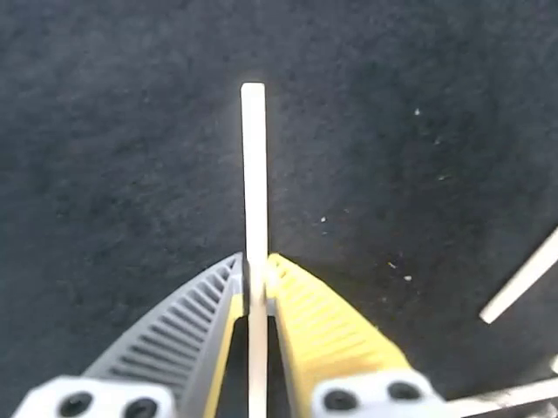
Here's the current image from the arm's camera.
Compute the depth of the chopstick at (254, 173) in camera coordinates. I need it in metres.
0.108 metres.
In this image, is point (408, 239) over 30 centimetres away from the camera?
No.
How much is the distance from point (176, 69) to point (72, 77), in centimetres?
2.6 centimetres.
